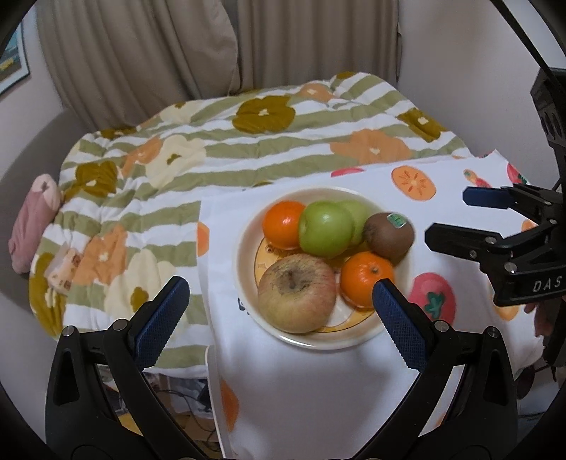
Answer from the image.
[INFO] the cream bowl compared to the russet apple, nearer: The russet apple
[INFO] viewer distance to the green sticker: 18.8 cm
[INFO] width across the russet apple: 6.6 cm
[INFO] the striped floral quilt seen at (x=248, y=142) z-depth: 73.5 cm
